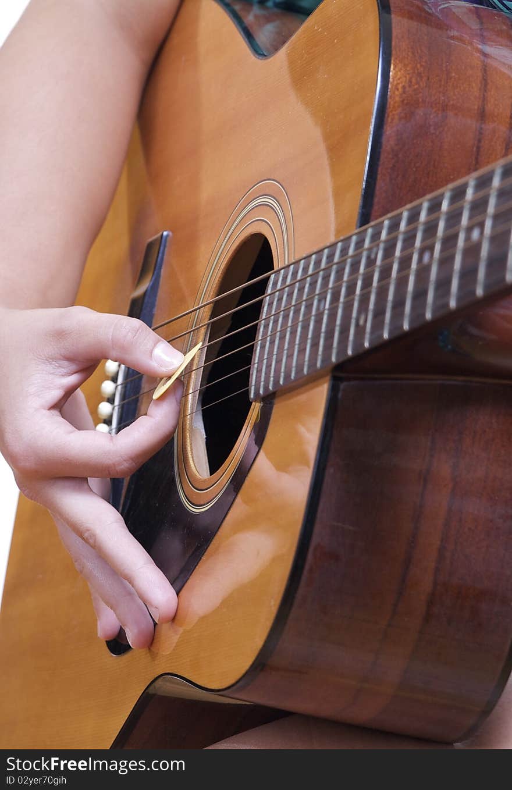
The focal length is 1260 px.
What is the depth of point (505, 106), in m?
0.468
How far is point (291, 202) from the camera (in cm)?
49.0
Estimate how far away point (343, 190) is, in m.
0.455
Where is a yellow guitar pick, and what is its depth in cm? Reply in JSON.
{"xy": [176, 374], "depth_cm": 49.1}
